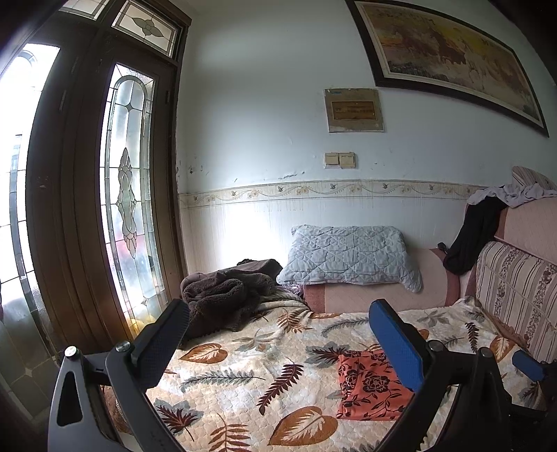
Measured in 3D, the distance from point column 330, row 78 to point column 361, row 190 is 72.0 centimetres.
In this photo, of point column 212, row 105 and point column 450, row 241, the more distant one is point column 212, row 105.
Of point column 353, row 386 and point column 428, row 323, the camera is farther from point column 428, row 323.
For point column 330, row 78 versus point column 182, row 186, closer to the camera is point column 330, row 78.
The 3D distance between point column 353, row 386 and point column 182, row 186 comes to 142.9 centimetres.
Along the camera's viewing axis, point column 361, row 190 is 108.5 centimetres out.
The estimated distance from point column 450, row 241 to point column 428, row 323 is 62.7 centimetres.
